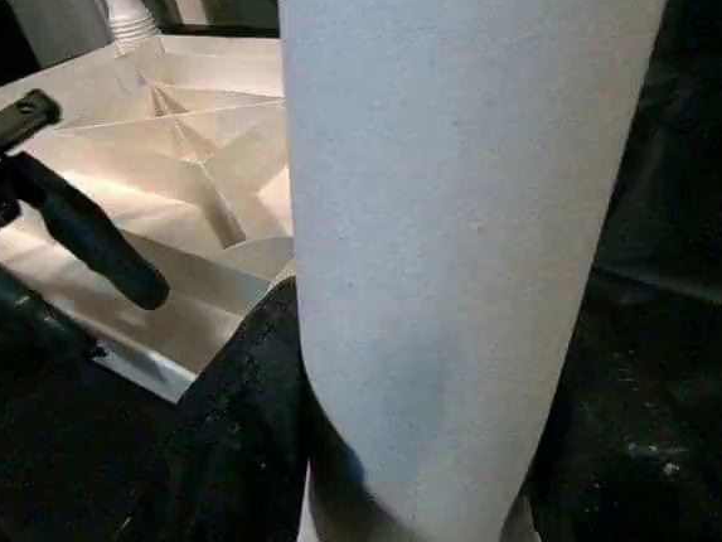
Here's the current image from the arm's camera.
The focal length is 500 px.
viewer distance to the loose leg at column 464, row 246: 5.0 cm.
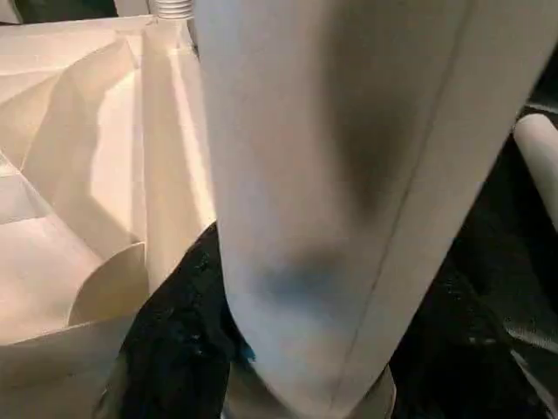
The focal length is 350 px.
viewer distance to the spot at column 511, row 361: 6.1 cm.
